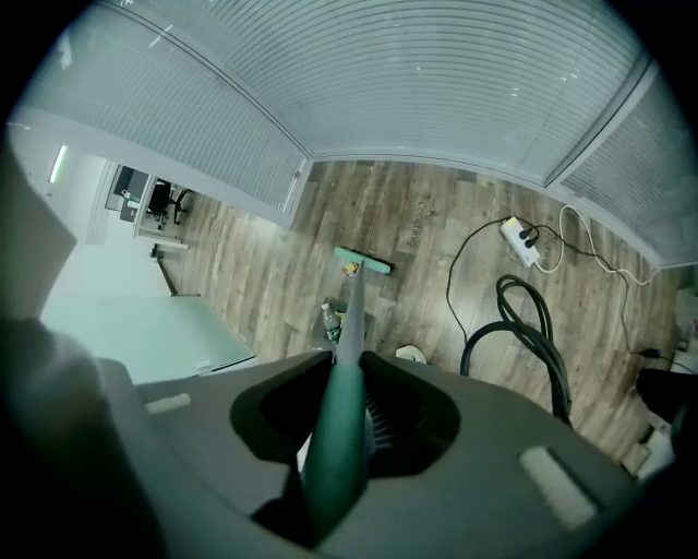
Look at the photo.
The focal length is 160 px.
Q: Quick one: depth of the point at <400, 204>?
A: 74cm
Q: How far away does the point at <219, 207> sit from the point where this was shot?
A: 144cm
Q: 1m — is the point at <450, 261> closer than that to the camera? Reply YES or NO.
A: YES
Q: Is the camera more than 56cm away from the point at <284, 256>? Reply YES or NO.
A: YES
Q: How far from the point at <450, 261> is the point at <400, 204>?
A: 35cm
